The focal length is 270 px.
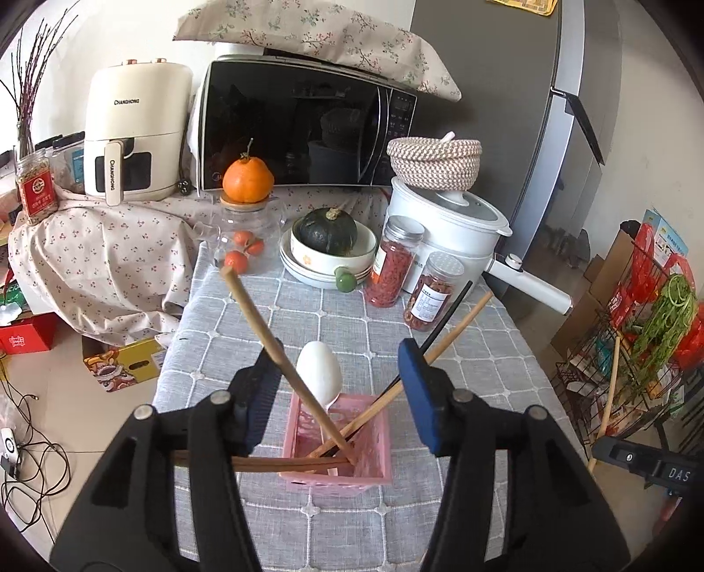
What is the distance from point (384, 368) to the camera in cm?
34.6

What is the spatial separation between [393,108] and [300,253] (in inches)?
14.88

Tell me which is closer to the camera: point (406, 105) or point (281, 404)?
point (281, 404)

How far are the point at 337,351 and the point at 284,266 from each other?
0.181 metres

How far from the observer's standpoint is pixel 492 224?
0.383m

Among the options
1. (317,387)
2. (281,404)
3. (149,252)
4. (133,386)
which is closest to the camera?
(317,387)

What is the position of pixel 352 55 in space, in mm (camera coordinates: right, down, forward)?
(23, -410, 378)

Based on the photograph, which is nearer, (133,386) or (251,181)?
(251,181)

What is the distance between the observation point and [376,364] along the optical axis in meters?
0.350

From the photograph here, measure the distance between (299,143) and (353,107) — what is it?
0.443 ft

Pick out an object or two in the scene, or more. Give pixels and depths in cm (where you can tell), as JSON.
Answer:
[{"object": "wooden chopstick", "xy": [264, 335], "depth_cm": 10.1}, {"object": "white spoon", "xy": [319, 372], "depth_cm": 19.0}, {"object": "glass jar", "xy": [240, 238]}, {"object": "microwave", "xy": [304, 128], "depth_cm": 45.4}, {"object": "pink perforated utensil holder", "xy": [339, 440]}, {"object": "white pot", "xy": [449, 229], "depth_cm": 38.4}]

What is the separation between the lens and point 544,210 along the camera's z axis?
1.519 feet

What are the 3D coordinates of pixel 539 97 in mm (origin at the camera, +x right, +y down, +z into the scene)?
(453, -406, 383)

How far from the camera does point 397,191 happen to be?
1.410 ft

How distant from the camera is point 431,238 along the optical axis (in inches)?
15.92

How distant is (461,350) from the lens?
392 millimetres

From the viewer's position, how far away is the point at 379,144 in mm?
541

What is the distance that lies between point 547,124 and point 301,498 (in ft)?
2.516
